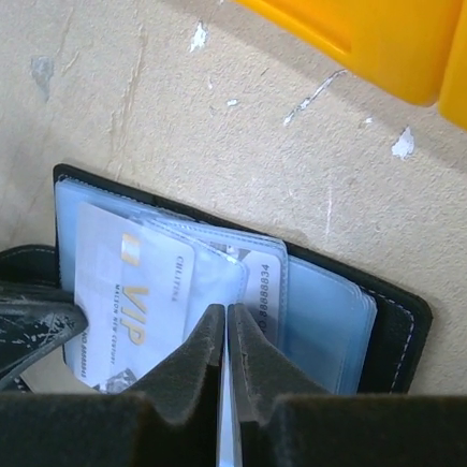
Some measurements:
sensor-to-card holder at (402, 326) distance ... 122 millimeters
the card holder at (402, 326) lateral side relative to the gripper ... right
